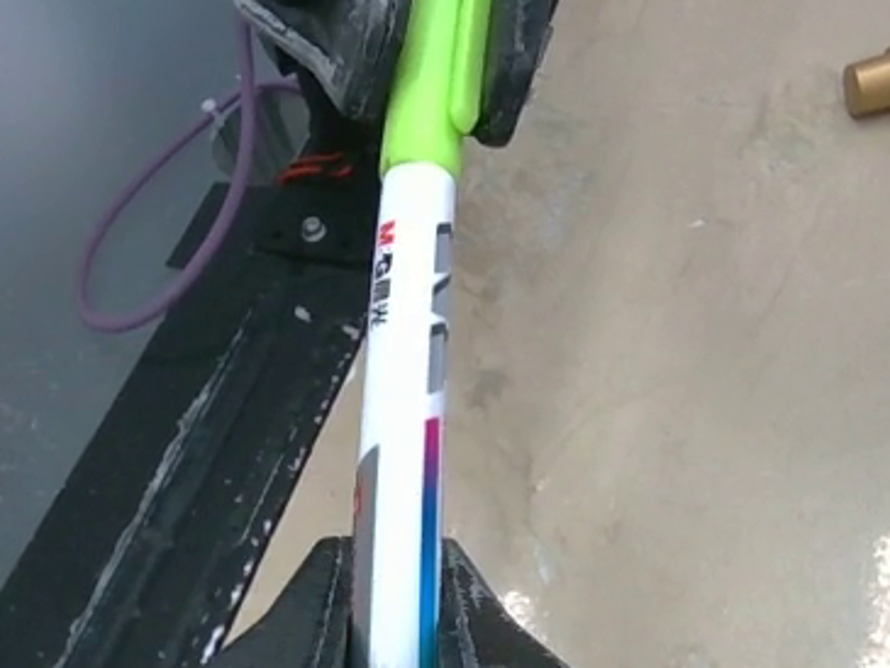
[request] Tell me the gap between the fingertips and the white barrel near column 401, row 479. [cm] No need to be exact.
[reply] about 4 cm
